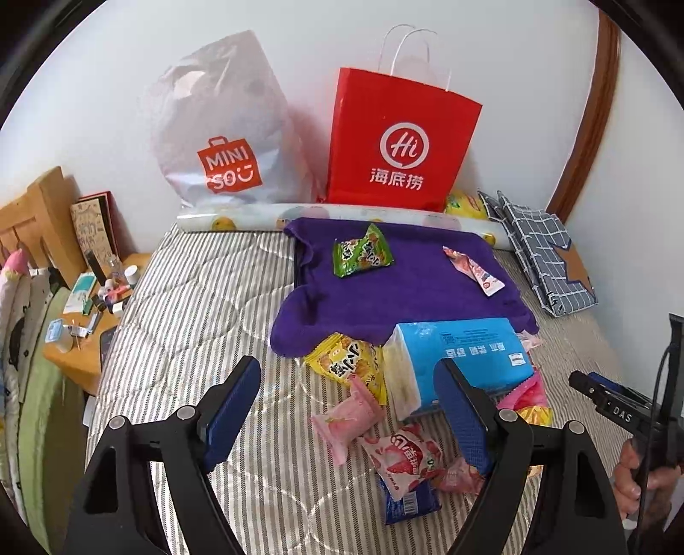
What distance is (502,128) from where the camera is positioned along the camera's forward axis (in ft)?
1.470

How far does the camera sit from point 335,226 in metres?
0.400

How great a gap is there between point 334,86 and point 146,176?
1.525 feet

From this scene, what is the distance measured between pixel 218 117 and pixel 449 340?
1.290 ft

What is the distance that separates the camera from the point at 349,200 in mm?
458

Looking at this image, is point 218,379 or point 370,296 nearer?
point 218,379

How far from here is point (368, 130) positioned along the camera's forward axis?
0.362 m

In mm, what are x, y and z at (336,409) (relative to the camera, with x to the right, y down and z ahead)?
(-8, 101, 206)

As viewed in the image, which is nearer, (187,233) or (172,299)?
(172,299)

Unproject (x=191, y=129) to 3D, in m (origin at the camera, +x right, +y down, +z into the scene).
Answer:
(-0.220, -0.229, 0.275)

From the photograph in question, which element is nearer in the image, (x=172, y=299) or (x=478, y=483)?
(x=478, y=483)

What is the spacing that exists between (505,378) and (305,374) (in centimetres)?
20.6

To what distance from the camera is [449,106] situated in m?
0.321

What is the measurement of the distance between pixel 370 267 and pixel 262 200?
205 mm

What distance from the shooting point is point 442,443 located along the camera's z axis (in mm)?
220

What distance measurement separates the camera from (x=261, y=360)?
0.859ft

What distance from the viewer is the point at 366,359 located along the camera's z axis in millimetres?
235
